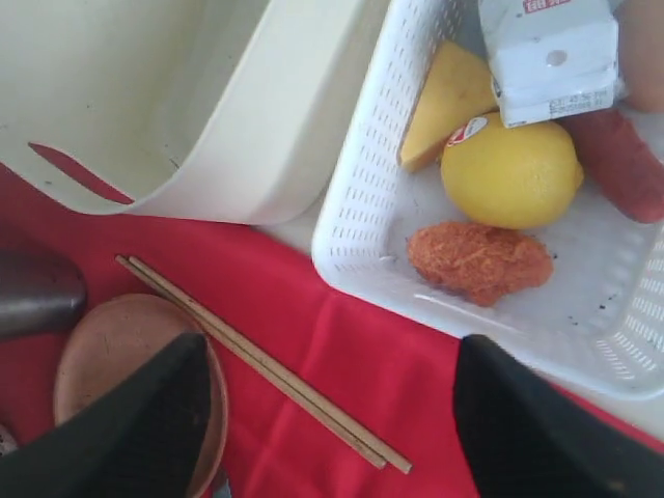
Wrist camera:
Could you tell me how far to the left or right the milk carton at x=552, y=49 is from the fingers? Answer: 8.8 cm right, approximately.
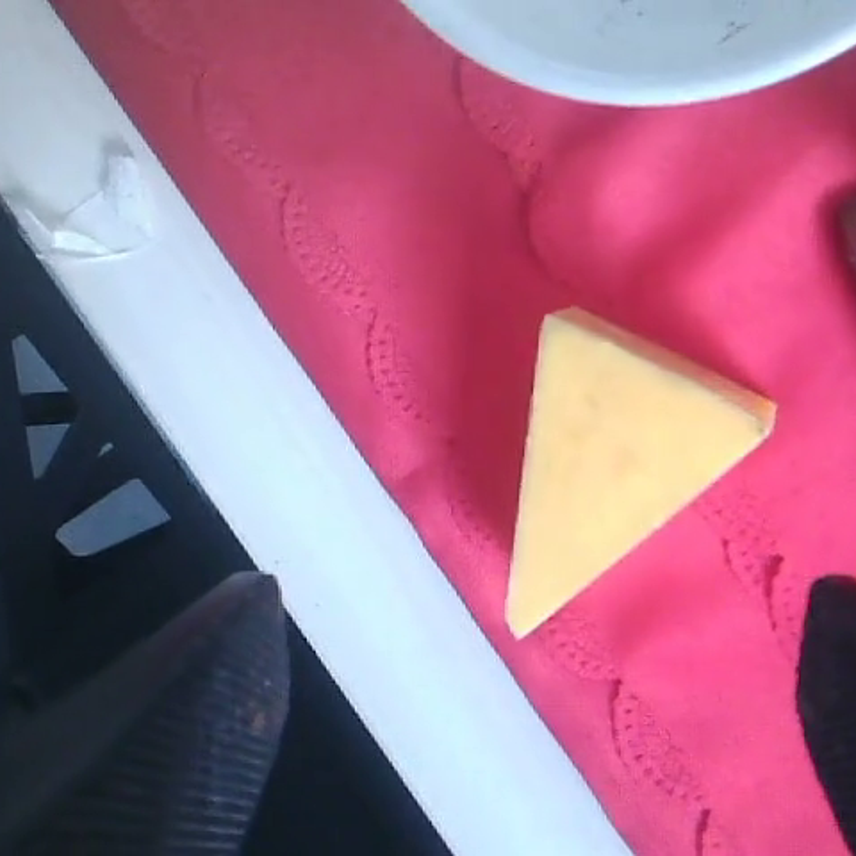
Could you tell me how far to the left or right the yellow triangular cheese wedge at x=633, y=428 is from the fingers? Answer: 1.8 cm right, approximately.
